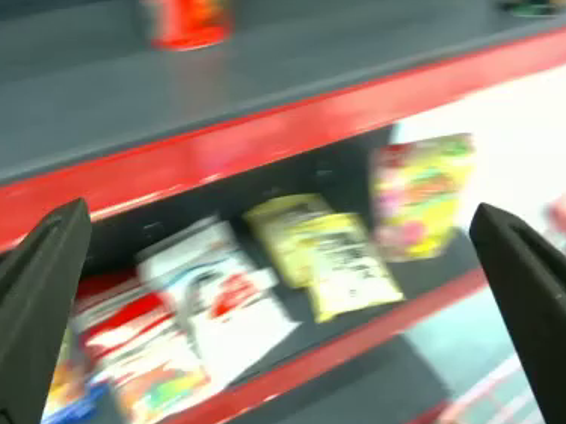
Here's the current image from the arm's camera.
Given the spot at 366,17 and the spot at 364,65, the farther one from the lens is the spot at 366,17.
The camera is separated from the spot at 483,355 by 1.233 m.
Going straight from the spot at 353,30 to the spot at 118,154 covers 0.277 m.
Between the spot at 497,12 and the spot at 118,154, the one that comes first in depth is the spot at 118,154.
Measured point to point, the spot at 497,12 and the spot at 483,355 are 0.920 m apart.
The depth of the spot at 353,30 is 0.506 m.
